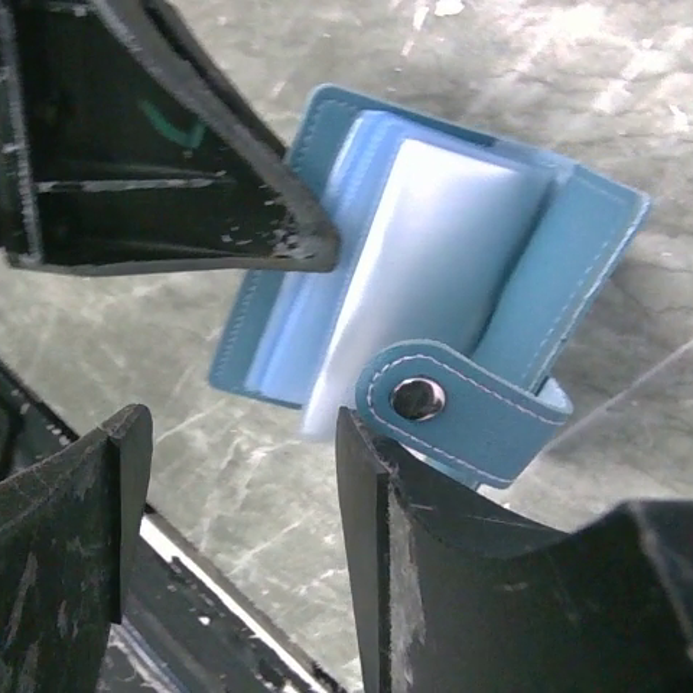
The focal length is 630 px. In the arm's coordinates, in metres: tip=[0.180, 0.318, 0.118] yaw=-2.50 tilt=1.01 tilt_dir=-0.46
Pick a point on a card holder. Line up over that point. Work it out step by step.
Card holder: at (428, 288)
Going straight down, the gripper lands at: (324, 407)
Offset right in the image: about 0.030 m
Offset up in the image: about 0.034 m
Image right, in the arm's axes = (cos(yaw), sin(yaw)) = (cos(-2.50), sin(-2.50)) = (-0.801, -0.598)
Image up, in the arm's axes = (-sin(yaw), cos(yaw)) = (0.598, -0.801)
Move = offset right * image right + offset up * image up = 0.030 * (-0.801, -0.598) + 0.034 * (0.598, -0.801) = (-0.004, -0.045) m
New position = tip + move = (0.180, 0.318) + (-0.004, -0.045) = (0.176, 0.273) m
Distance to move = sqrt((-0.004)^2 + (-0.045)^2) = 0.045 m
Lined up already (within 0.02 m)? 0.045 >= 0.02, so no
